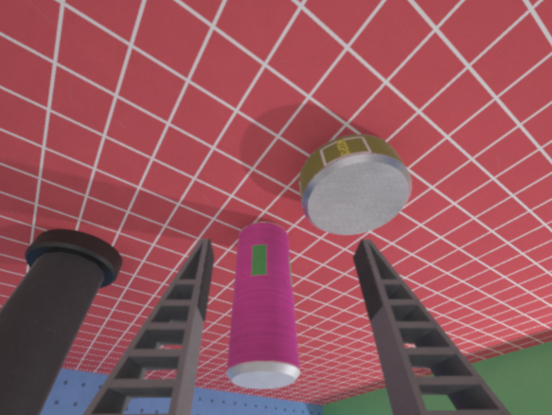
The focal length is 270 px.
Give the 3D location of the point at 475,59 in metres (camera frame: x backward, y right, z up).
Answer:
(-0.174, 0.128, 0.096)

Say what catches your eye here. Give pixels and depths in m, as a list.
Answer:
- can (263,311): 0.202 m

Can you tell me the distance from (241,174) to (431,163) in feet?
0.531

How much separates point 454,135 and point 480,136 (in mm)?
22

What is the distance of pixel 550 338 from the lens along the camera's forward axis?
52.7 cm

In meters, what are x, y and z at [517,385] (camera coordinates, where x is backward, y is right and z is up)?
(-0.550, 0.478, -0.352)

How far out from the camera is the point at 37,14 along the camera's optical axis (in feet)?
0.483

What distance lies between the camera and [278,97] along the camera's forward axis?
0.609 feet

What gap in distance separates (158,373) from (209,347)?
8.50 inches

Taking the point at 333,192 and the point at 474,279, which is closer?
the point at 333,192

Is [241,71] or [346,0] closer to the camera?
[346,0]

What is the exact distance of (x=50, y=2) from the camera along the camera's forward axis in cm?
14.4

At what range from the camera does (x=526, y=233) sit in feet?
0.989

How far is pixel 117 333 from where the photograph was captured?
456mm

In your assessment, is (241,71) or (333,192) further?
(333,192)

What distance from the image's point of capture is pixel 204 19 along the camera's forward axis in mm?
153

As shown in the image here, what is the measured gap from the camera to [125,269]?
1.063ft

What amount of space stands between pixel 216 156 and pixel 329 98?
0.321ft
